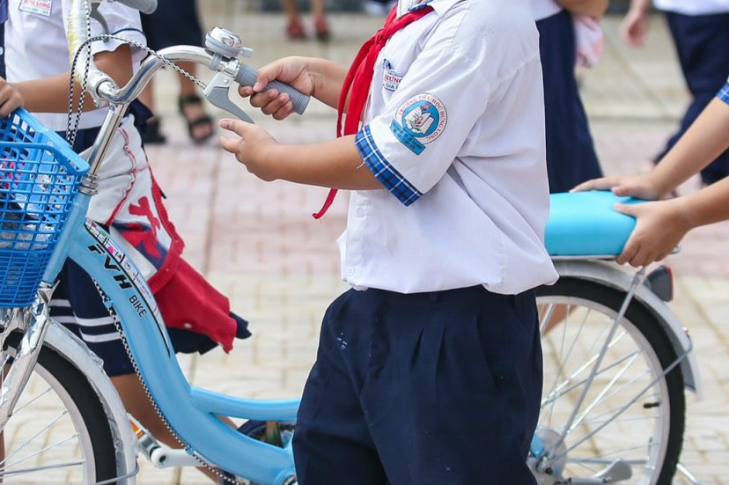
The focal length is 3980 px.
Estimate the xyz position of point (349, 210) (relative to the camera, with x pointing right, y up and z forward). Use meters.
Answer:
(-0.02, 0.05, 6.72)

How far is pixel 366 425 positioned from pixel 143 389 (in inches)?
41.4

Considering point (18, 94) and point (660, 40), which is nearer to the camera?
point (18, 94)

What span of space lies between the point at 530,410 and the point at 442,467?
12.0 inches

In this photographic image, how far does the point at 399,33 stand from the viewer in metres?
6.48

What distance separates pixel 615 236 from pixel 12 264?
137 centimetres

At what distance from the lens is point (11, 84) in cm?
685

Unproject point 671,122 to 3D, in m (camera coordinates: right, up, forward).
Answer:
(1.45, 0.57, 18.81)

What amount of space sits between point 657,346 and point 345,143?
1959 mm

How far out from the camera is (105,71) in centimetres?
713

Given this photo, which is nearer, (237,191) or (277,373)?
(277,373)

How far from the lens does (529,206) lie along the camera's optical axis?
21.5ft

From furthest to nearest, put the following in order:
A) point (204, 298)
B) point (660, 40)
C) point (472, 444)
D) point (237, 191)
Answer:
1. point (660, 40)
2. point (237, 191)
3. point (204, 298)
4. point (472, 444)

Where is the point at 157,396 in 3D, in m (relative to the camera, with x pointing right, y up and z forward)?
(-0.38, -0.28, 7.25)

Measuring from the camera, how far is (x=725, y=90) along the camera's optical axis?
7886 mm

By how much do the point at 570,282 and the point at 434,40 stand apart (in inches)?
65.0

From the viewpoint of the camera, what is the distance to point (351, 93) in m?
6.62

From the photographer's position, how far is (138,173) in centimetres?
732

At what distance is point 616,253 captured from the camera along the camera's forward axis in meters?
7.63

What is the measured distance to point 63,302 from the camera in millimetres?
7417

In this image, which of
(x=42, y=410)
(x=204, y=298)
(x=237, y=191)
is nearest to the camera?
(x=204, y=298)

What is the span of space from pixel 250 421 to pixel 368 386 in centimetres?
104

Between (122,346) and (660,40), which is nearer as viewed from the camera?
(122,346)
